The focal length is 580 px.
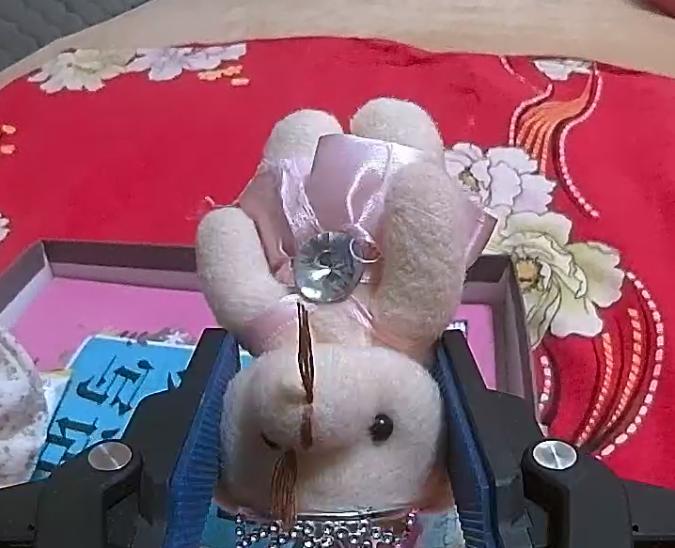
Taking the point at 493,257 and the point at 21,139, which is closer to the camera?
the point at 493,257

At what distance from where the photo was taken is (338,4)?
876mm

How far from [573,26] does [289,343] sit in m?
0.811

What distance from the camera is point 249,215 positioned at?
4.85 inches

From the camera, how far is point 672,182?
38.5 cm

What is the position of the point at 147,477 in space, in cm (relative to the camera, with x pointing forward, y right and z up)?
(7.5, -2.6, -2.9)

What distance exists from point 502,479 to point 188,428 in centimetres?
4.7

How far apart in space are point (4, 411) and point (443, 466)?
173 mm

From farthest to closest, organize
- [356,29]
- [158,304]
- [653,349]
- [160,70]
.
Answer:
[356,29]
[160,70]
[158,304]
[653,349]

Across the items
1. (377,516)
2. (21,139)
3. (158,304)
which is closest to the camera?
(377,516)

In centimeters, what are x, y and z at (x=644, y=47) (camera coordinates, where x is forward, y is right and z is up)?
(66.2, 41.9, 29.3)

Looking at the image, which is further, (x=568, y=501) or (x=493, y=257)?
(x=493, y=257)

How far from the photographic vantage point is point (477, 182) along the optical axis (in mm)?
413

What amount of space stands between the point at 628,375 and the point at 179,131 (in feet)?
1.387

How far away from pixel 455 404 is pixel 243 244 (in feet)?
0.176

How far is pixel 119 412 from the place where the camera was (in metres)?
0.271

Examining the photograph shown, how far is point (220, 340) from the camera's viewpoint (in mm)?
111

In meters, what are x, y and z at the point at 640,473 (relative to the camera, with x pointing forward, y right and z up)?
(0.221, 0.132, -0.092)

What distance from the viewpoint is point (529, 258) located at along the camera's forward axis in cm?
34.5

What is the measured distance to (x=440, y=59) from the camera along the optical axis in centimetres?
56.6

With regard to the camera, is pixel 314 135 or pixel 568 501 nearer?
pixel 568 501

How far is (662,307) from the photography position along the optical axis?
0.953 ft
